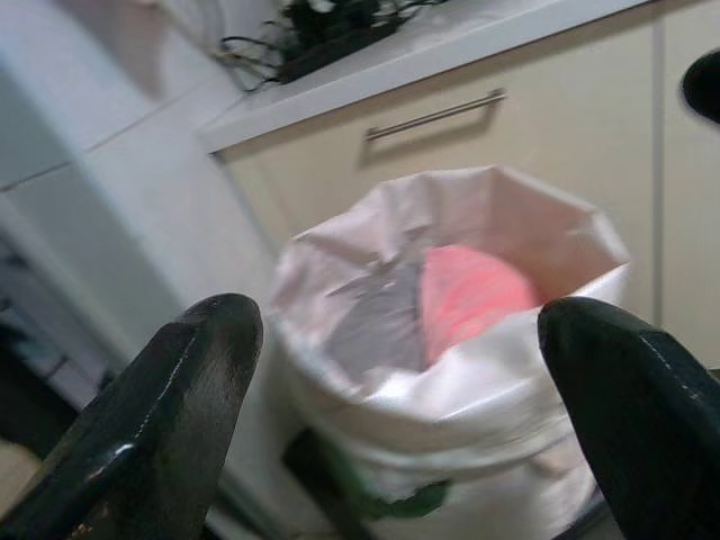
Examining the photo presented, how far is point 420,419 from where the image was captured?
343mm

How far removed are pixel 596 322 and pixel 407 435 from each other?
0.31 m

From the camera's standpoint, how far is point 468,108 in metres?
0.59

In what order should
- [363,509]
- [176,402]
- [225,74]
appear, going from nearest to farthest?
[176,402]
[363,509]
[225,74]

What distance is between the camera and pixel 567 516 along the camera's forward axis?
469 millimetres

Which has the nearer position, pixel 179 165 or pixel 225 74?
pixel 179 165

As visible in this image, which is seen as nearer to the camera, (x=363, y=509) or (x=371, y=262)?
(x=363, y=509)

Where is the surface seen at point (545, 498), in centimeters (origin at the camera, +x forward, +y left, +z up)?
(43.4, -17.4, -21.5)

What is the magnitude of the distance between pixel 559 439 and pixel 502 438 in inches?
2.45

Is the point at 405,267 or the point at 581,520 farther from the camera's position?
the point at 405,267

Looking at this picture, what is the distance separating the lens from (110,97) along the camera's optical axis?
1.735 feet

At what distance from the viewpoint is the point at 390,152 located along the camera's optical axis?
65.8 centimetres

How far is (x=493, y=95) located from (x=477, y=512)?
483mm

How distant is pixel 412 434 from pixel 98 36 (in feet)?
1.82

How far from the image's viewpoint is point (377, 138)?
648mm

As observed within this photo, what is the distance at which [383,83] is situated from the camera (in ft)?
1.95

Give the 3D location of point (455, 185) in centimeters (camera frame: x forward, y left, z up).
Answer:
(59.7, -12.1, 11.4)

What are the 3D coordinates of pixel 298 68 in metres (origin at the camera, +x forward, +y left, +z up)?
(0.788, 0.109, 0.353)

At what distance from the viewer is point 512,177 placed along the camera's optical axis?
0.54m

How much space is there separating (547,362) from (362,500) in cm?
41.0

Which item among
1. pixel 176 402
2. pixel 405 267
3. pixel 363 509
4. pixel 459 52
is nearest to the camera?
pixel 176 402

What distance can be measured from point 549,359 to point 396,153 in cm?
58.9

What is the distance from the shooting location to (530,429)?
377 mm
